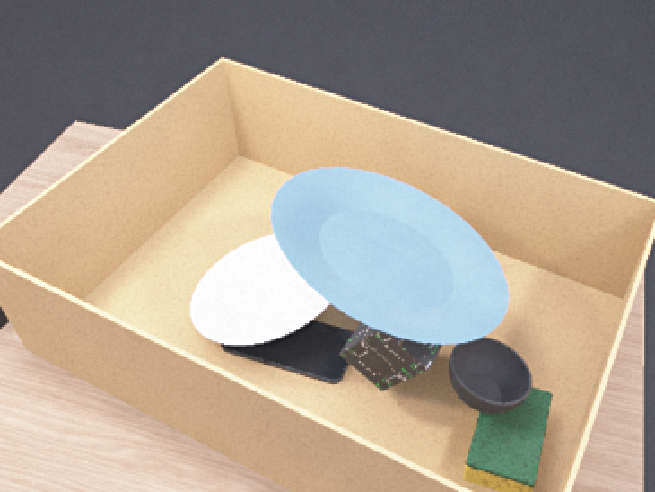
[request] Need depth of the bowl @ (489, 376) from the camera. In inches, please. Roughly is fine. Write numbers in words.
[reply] twenty-nine inches
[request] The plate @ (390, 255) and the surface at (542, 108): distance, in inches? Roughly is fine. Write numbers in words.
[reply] eighty-three inches
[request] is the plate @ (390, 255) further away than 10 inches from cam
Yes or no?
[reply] yes
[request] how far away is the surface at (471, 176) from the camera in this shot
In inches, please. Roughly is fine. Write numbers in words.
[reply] thirty-three inches
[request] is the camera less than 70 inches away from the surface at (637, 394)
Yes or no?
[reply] yes
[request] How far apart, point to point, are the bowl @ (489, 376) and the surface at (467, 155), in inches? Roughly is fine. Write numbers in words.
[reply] ten inches
